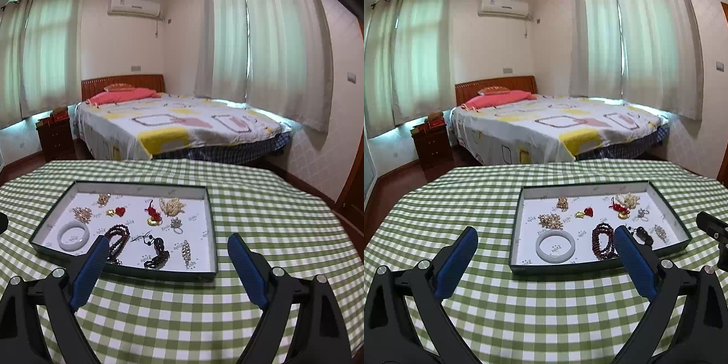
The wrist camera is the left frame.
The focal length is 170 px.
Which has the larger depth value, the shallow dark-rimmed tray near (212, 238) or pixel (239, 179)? pixel (239, 179)
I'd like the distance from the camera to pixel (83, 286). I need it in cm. 6.3 cm
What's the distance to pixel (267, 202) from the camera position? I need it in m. 0.401 m
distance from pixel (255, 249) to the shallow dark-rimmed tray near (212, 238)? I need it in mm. 93 mm
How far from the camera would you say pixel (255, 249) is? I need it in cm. 28.0 cm
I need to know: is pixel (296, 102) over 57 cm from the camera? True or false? true
